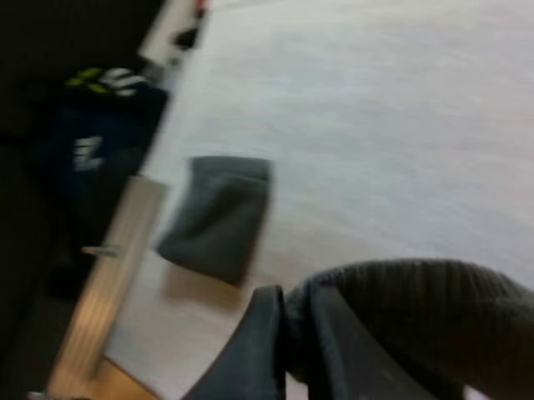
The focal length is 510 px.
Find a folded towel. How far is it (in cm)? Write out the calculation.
Position in the image: (219, 216)
Endpoints: (197, 273), (238, 157)
Size in the image = √((238 - 197)² + (273 - 157)²) = 123 px
Real size ≈ 16.2 cm
Depth = focal length · real size / size in the image = 510 · 16.2 / 123 = 67.2 cm
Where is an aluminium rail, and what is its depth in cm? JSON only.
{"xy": [108, 274], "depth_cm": 78.1}
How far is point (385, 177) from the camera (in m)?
0.543
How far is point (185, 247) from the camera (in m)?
0.663
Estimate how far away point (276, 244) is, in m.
0.610
